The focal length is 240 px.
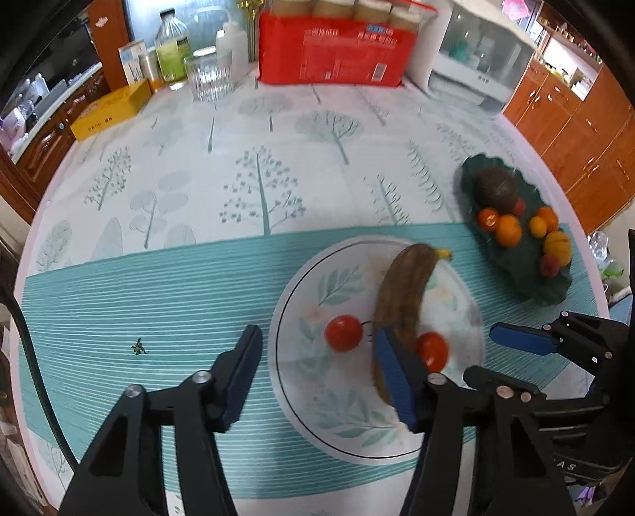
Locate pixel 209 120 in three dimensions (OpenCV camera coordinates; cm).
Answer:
(-15.8, -22.0, 28.8)

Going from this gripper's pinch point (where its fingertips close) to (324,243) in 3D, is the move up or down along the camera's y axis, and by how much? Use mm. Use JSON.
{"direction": "up", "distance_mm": 57}

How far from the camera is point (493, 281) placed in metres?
0.22

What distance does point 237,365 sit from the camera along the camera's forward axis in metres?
0.08

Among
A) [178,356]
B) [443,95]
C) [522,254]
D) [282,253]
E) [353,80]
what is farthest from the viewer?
[443,95]

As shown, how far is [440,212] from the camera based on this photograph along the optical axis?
0.821 feet

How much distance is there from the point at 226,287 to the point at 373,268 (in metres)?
0.13

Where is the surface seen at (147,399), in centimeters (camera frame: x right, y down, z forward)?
(-6.0, 4.6, 6.3)

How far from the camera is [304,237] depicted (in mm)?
220

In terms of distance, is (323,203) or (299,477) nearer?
(299,477)

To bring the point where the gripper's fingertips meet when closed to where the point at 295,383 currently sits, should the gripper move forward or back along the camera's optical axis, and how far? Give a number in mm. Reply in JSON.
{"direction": "forward", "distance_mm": 39}

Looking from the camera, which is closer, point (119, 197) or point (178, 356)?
point (178, 356)

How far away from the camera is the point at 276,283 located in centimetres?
20.0

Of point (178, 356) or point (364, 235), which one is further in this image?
point (364, 235)

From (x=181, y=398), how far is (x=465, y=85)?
2.074 feet

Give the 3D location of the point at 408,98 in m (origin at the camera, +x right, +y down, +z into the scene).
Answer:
(0.183, -0.336, 0.370)

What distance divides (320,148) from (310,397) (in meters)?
0.27

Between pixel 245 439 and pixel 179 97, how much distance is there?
0.53 m

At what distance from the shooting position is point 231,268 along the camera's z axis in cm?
20.1

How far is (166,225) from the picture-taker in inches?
8.37

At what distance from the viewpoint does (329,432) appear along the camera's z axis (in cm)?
15.5

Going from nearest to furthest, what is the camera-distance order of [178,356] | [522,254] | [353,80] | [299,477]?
[299,477] < [178,356] < [522,254] < [353,80]

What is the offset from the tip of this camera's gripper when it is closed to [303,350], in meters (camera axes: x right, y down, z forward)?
(-0.009, 0.028, 0.050)

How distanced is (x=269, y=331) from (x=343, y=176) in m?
0.18

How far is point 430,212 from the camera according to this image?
0.813 ft

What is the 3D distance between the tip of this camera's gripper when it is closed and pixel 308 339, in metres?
0.06

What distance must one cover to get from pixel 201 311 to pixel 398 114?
403 millimetres
